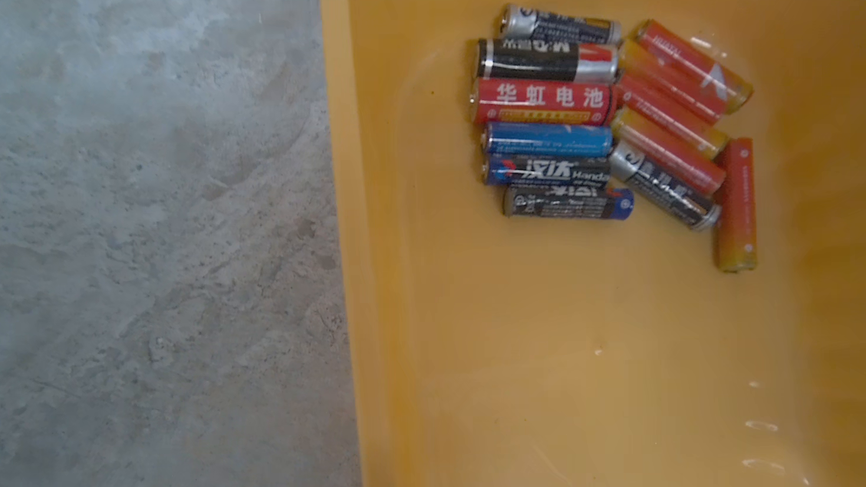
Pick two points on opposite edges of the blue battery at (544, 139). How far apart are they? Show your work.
Real size ≈ 4.8 cm
Edge pixels: (481, 137), (612, 142)
Size in the image = √((612 − 481)² + (142 − 137)²) = 131 px
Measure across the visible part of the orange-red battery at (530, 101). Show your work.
Real size ≈ 5.4 cm
Edge pixels: (470, 100), (615, 103)
Size in the image = √((615 − 470)² + (103 − 100)²) = 145 px
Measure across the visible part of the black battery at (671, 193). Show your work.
Real size ≈ 4.8 cm
Edge pixels: (610, 153), (715, 222)
Size in the image = √((715 − 610)² + (222 − 153)²) = 126 px
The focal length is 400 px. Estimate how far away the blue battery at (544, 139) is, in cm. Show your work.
Depth = focal length × real size / size in the image = 400 × 4.8 / 131 = 14.7 cm
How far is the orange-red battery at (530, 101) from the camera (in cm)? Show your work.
Depth = focal length × real size / size in the image = 400 × 5.4 / 145 = 14.9 cm
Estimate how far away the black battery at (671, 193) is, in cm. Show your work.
Depth = focal length × real size / size in the image = 400 × 4.8 / 126 = 15.2 cm
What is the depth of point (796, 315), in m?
0.155
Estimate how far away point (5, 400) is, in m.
0.124
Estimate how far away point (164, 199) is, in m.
0.134
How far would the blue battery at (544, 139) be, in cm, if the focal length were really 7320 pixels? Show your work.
Depth = focal length × real size / size in the image = 7320 × 4.8 / 131 = 268.2 cm
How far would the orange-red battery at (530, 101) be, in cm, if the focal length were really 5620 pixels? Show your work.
Depth = focal length × real size / size in the image = 5620 × 5.4 / 145 = 209.3 cm
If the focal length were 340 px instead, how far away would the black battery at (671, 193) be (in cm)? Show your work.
Depth = focal length × real size / size in the image = 340 × 4.8 / 126 = 13.0 cm
